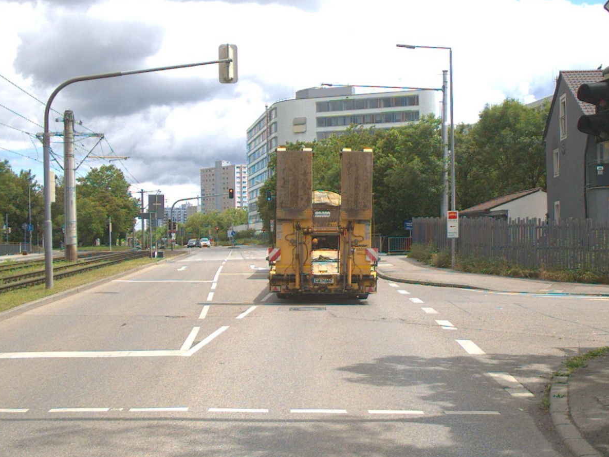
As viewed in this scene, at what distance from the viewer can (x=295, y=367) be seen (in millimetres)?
9631

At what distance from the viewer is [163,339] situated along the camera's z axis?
40.3ft

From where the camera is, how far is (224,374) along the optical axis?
29.6 feet

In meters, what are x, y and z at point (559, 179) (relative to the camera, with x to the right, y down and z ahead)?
(13.19, -2.41, 42.56)

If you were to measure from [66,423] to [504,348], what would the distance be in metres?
6.80

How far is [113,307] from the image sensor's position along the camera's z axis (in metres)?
18.0

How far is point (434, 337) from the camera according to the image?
41.9ft

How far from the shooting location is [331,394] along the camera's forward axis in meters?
8.13

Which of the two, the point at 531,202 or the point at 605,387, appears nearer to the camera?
the point at 605,387

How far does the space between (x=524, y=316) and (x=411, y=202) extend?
1518 inches

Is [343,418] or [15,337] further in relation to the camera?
[15,337]

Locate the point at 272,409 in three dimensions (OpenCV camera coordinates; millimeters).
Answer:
(-283, 1526, 7323)

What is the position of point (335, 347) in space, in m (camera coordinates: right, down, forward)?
(0.43, 1.58, 11.53)

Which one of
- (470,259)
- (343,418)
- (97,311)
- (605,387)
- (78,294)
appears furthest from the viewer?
(470,259)

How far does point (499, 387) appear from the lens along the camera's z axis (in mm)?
8613

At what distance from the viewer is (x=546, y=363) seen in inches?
403

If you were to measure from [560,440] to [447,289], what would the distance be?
19008 millimetres

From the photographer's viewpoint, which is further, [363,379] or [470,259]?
[470,259]

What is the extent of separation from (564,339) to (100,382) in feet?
24.8

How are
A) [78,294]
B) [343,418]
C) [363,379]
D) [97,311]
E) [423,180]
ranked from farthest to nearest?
[423,180]
[78,294]
[97,311]
[363,379]
[343,418]

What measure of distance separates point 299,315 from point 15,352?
6.47m

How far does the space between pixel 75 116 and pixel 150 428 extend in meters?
45.3

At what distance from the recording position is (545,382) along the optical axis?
8.87 metres
